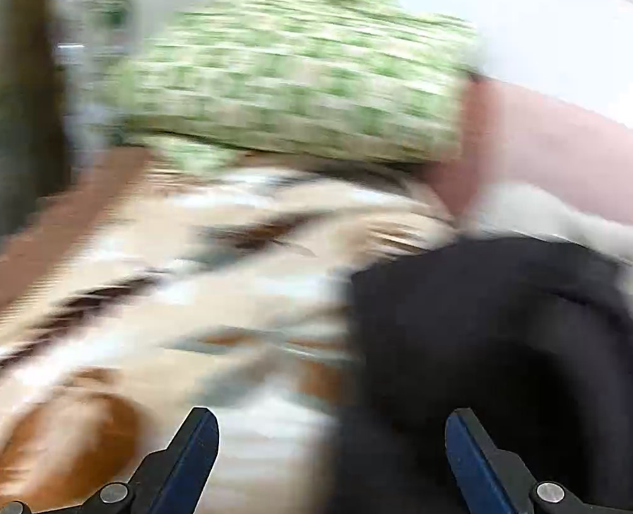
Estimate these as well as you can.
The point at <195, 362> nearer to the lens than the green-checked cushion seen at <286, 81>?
yes
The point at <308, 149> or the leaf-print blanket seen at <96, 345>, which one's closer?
Pretty sure it's the leaf-print blanket seen at <96, 345>.
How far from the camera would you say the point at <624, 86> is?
About 22.8 inches.
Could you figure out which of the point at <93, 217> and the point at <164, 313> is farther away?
It would be the point at <93, 217>.
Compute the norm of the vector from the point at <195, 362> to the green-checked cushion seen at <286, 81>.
They're about 13.9 inches apart.
